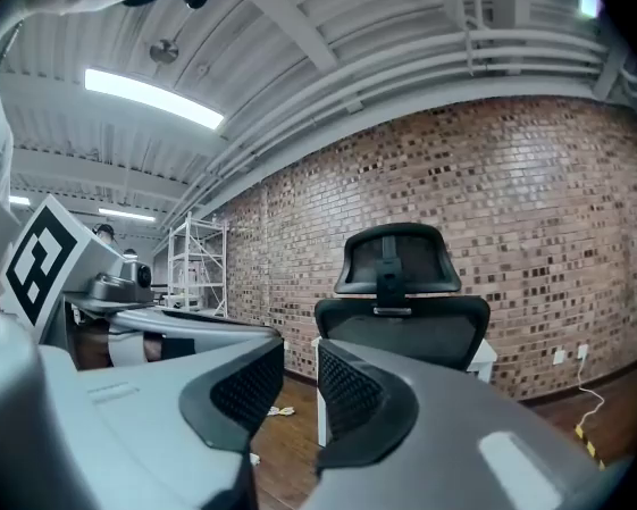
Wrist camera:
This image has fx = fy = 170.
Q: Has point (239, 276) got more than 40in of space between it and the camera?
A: Yes.
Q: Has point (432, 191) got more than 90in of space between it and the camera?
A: No.
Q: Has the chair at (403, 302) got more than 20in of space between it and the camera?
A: No.
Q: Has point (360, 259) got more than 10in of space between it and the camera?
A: Yes.
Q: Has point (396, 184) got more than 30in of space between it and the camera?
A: Yes.
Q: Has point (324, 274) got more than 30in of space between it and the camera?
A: Yes.
